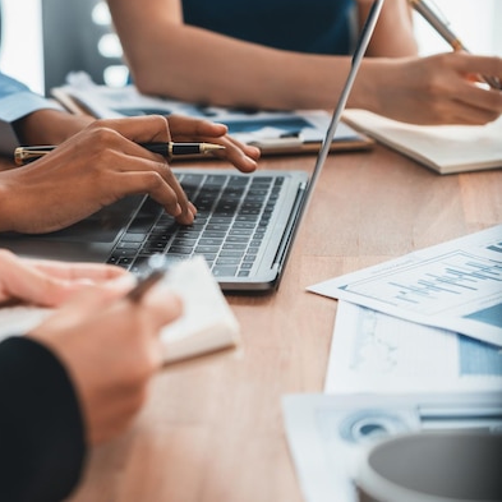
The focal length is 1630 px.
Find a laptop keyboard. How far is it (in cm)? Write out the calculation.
Position in the image: (211, 226)
Endpoints: (110, 254), (276, 202)
Apparent size = sqrt((276 - 110)^2 + (254 - 202)^2) = 174 px
Physical size ≈ 11.9 cm
Depth = focal length * physical size / apparent size = 1630 * 11.9 / 174 = 111.5 cm
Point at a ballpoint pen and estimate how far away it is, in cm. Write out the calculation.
Position in the image: (153, 147)
Endpoints: (13, 155), (222, 147)
Apparent size = sqrt((222 - 13)^2 + (155 - 147)^2) = 209 px
Physical size ≈ 15.4 cm
Depth = focal length * physical size / apparent size = 1630 * 15.4 / 209 = 120.1 cm
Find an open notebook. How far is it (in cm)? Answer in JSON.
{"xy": [19, 319], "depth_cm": 91.3}
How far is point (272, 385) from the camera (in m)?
0.906
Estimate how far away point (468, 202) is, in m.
1.186
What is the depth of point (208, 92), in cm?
144.6
